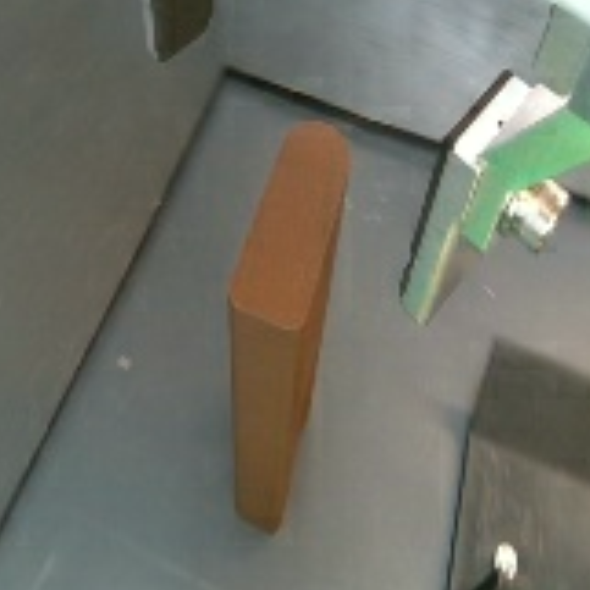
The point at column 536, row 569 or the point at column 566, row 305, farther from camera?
The point at column 566, row 305.

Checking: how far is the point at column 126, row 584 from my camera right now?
27.2 centimetres.

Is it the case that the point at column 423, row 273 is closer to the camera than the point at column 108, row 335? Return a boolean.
True

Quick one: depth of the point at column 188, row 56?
38.5 centimetres.

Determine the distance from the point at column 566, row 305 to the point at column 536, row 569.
12.7 centimetres.

